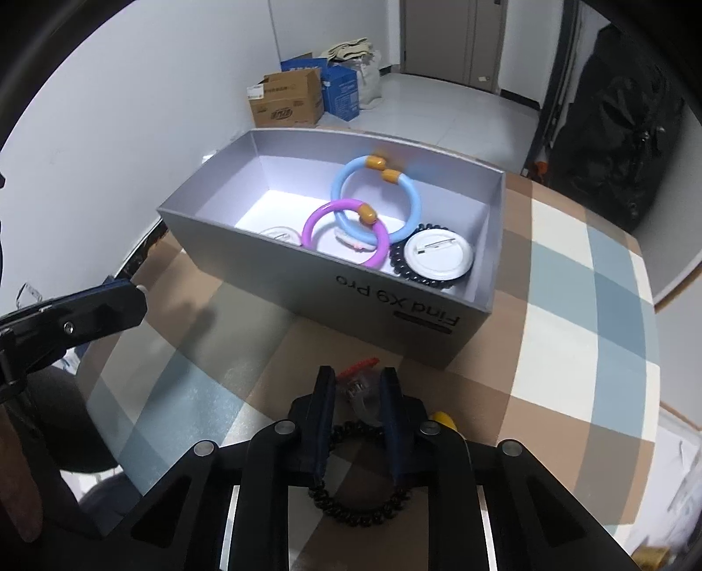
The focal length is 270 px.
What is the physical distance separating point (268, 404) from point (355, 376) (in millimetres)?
47

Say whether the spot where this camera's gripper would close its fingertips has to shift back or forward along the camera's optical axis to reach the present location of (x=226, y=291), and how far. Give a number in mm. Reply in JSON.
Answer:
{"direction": "forward", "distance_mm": 32}

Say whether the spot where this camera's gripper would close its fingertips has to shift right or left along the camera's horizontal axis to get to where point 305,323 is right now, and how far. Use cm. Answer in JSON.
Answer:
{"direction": "left", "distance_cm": 3.1}

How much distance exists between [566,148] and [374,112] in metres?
1.19

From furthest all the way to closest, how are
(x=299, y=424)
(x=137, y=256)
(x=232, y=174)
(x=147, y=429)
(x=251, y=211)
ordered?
(x=137, y=256) → (x=251, y=211) → (x=232, y=174) → (x=147, y=429) → (x=299, y=424)

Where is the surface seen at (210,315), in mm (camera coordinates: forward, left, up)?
(154, 94, -6)

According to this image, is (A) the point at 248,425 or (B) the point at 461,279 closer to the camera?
(A) the point at 248,425

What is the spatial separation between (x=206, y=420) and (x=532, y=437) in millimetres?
174

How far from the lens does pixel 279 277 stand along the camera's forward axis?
121 mm

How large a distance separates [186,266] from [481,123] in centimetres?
160.0

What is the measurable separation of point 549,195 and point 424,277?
0.608ft

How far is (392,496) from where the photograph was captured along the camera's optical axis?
3.91 inches

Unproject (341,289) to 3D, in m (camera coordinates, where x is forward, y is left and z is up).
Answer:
(0.105, 0.007, 0.006)

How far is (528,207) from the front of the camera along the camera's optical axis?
0.19 m

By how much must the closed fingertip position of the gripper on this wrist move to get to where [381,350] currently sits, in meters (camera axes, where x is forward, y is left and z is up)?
(0.010, -0.011, 0.013)

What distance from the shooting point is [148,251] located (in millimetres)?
710

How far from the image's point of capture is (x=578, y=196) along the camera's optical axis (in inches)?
12.02

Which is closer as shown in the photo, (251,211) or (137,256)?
(251,211)

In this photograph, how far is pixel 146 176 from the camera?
0.62 metres

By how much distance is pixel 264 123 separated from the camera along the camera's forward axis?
858 millimetres

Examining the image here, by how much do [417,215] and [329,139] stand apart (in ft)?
0.25

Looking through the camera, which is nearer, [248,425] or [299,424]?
[299,424]

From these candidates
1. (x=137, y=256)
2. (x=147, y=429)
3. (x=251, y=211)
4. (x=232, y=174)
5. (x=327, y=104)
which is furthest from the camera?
(x=327, y=104)

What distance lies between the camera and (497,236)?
0.318 ft

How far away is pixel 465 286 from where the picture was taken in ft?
0.48

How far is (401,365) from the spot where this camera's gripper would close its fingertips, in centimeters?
2.2

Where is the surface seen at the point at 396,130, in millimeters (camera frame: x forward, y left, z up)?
(1061, -175, 813)
